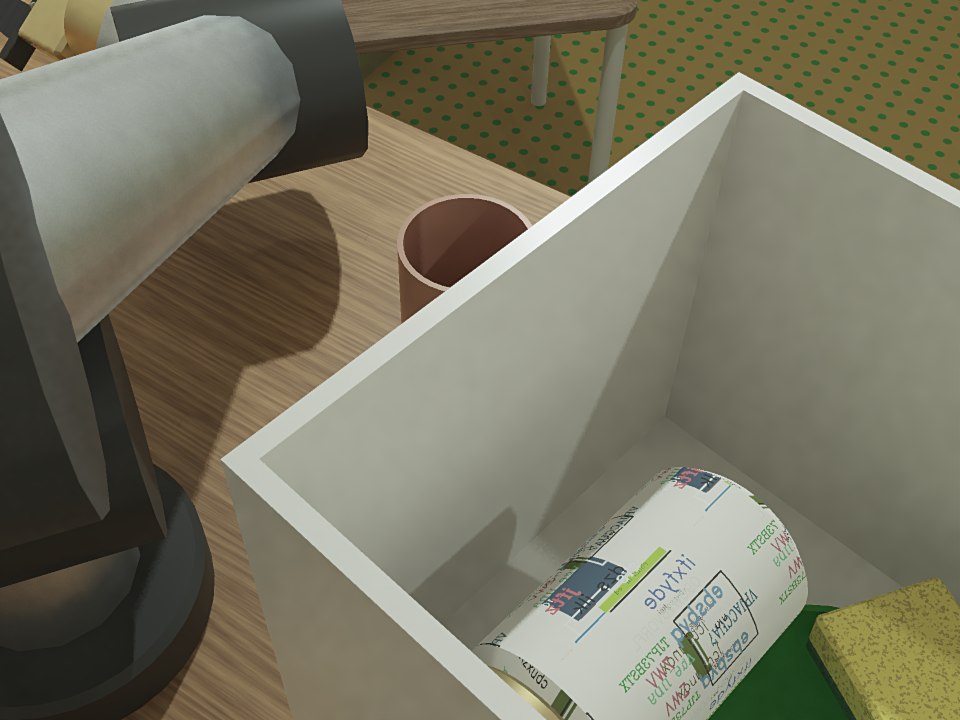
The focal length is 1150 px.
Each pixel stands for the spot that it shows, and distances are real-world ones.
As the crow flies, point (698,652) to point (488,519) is 130 mm.
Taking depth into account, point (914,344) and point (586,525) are 189 mm apart.
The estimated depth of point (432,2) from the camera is 1532 mm.
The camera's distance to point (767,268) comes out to 500 mm.
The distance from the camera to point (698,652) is 408 mm.
